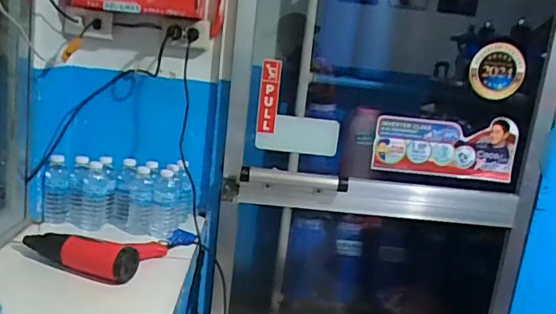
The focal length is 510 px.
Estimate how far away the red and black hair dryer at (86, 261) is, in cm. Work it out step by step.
Opposite edges: (22, 243), (165, 255)
Physical span: about 31.9 cm
Apparent span = sqrt((165 - 22)^2 + (255 - 243)^2) = 144 px
Depth = focal length * physical span / apparent span = 510 * 31.9 / 144 = 113.0 cm
